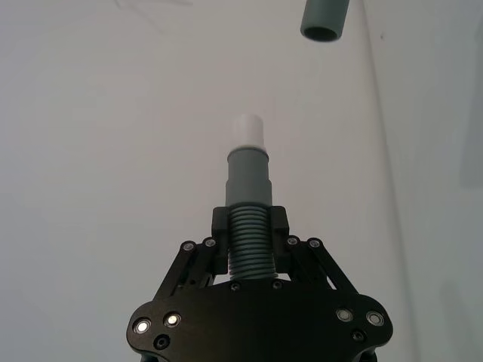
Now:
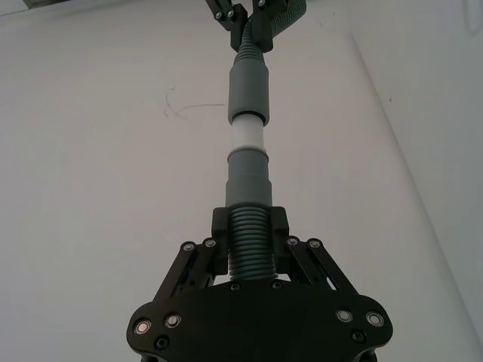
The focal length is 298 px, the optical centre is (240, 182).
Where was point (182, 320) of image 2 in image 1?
on the gripper
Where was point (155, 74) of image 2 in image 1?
out of view
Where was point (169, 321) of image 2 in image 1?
on the gripper
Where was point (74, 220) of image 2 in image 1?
out of view
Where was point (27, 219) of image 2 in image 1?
out of view
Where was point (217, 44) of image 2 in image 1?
out of view
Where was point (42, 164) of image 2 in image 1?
out of view
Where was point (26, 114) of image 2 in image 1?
out of view
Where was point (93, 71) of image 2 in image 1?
out of view
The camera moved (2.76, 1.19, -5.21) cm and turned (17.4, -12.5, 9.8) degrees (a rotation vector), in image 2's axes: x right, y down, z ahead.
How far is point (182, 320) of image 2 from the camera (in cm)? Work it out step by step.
In image 1: it moves with the camera, so can't triangulate
Depth ≈ 9.4 cm
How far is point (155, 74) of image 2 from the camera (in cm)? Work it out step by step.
In image 1: out of view, so can't triangulate
Depth ≈ 53.2 cm
